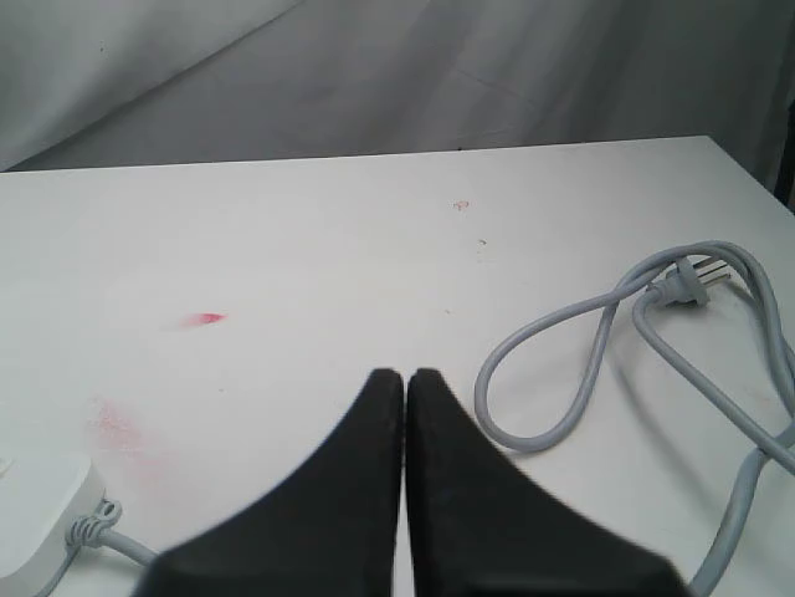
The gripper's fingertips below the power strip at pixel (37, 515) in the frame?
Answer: No.
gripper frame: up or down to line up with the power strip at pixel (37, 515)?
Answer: Move down.
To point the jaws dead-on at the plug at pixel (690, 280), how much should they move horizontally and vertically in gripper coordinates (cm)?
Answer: You'd move 19.1 centimetres right and 7.1 centimetres down.
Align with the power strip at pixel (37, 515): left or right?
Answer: From what I can see, left.
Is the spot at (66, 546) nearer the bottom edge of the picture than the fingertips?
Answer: Yes.
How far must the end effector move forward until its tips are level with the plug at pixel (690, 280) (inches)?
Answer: Approximately 10.6 inches.
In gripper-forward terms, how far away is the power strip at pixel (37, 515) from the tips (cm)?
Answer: Approximately 12.8 centimetres.
